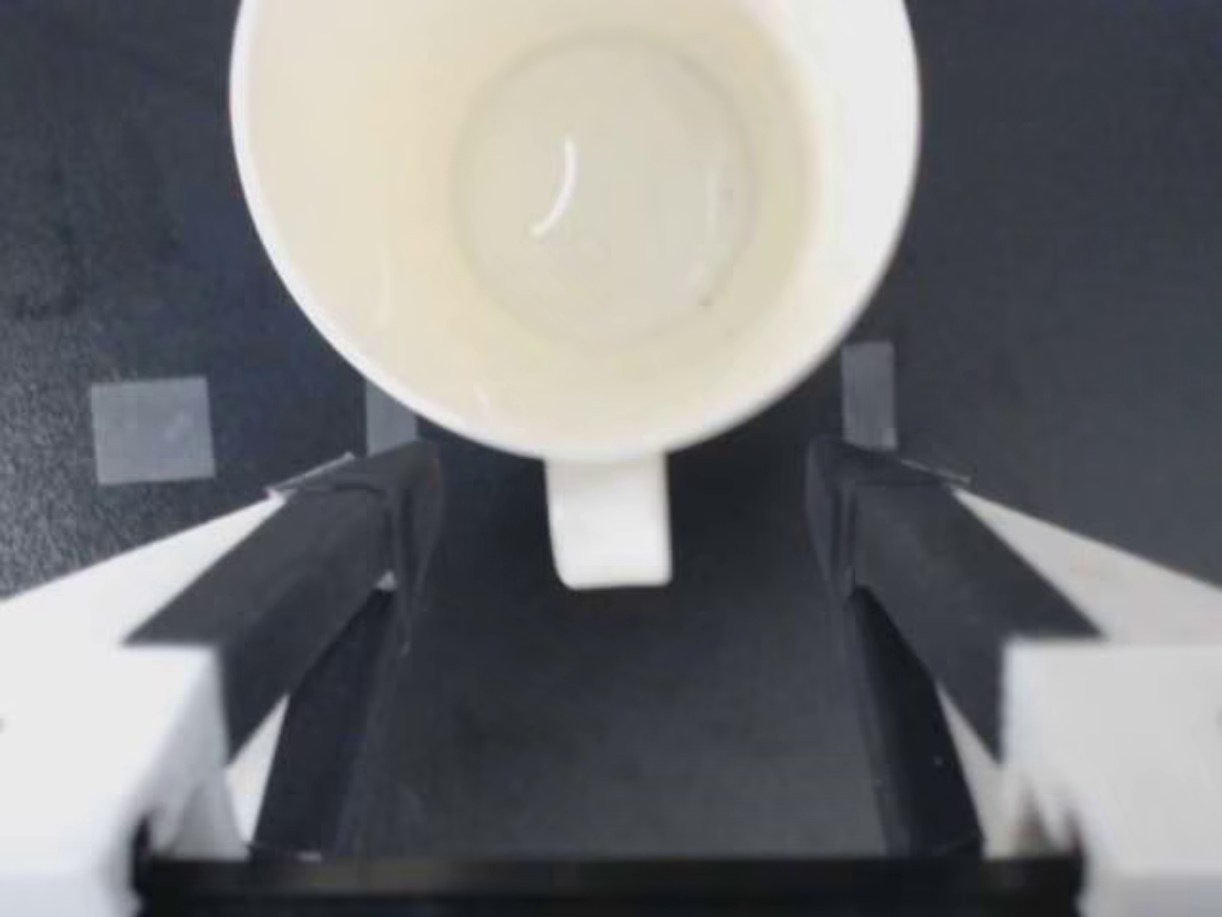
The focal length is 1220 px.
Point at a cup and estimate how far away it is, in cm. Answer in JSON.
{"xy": [587, 228], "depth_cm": 22.2}
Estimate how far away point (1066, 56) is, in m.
0.218
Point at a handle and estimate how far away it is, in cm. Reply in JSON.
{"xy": [608, 511], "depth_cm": 16.1}
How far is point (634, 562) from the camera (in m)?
0.163
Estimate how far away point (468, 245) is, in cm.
21.9
